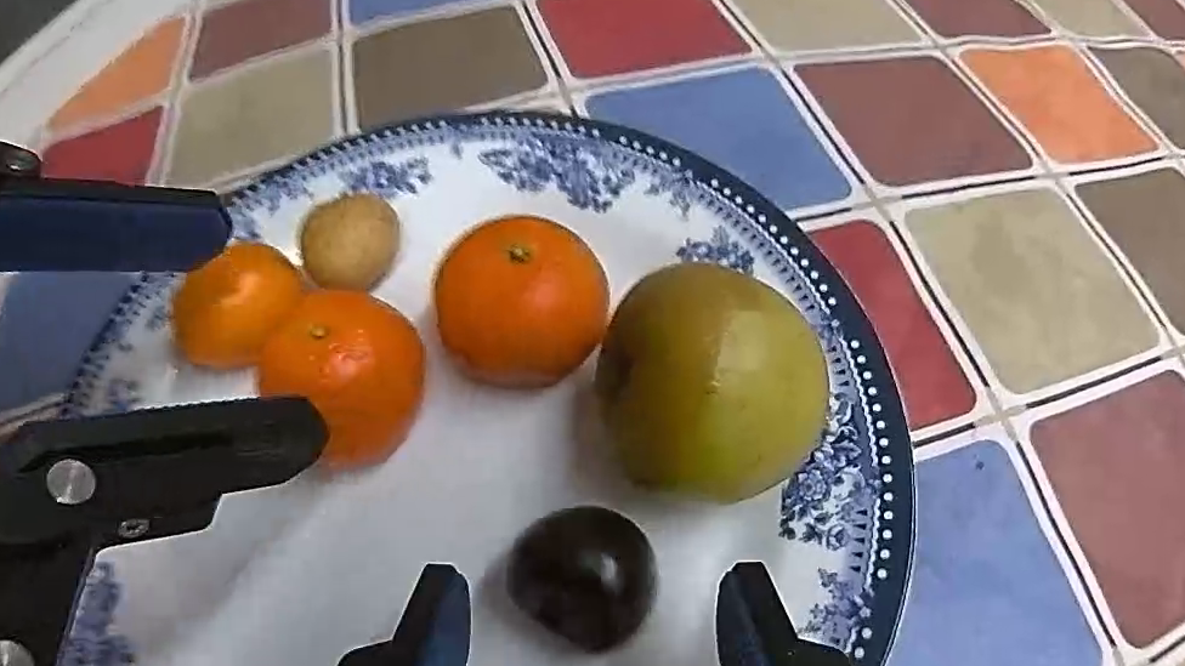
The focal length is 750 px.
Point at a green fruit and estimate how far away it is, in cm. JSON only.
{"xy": [713, 387], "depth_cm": 13.1}
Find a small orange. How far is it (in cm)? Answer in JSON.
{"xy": [233, 300], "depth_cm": 17.1}
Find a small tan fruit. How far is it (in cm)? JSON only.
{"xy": [349, 240], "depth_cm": 18.2}
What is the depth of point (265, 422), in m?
0.11
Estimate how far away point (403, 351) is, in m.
0.16
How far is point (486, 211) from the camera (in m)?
0.20
